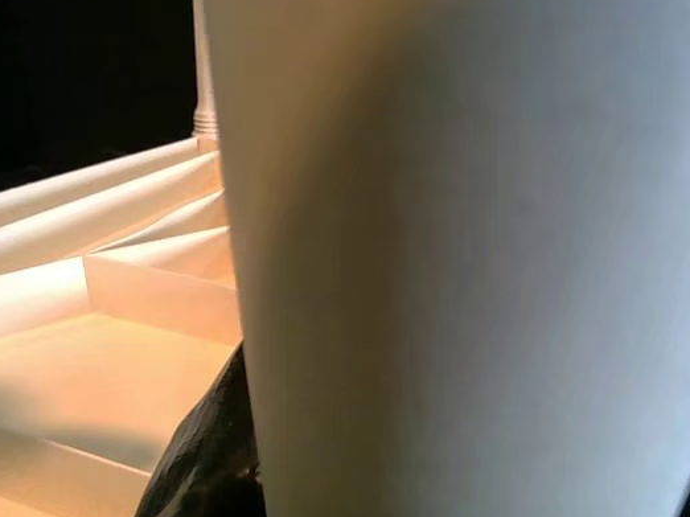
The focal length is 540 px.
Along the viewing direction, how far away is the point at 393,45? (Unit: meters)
I'd say 0.042 m.
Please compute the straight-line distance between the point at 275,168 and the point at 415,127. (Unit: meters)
They're about 0.014 m apart.
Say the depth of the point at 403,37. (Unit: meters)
0.042 m, roughly.
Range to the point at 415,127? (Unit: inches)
Around 1.7 in.
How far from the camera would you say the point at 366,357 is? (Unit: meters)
Looks like 0.053 m.
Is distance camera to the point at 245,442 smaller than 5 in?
Yep
